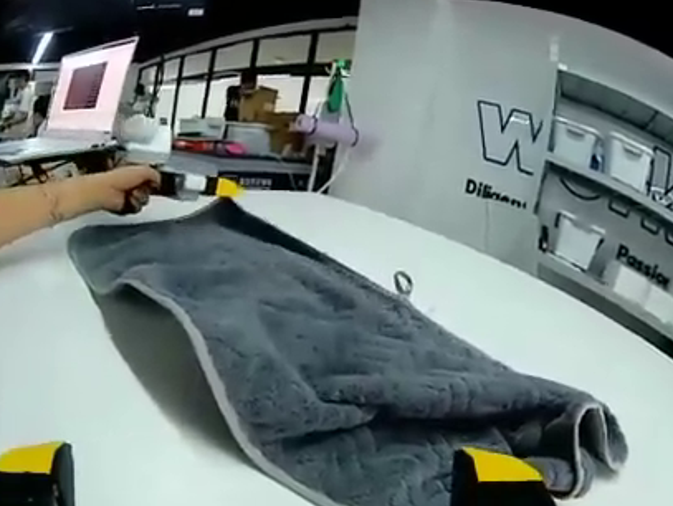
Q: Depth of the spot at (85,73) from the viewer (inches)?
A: Roughly 23.3 in.
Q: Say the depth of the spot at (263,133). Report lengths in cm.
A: Around 261.2 cm.
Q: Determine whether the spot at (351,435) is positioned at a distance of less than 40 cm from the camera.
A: Yes
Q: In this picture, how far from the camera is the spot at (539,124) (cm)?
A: Roughly 210.2 cm.
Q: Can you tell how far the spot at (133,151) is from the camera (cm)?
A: Close to 40.5 cm.
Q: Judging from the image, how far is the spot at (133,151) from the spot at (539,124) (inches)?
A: It comes to 101.9 in.
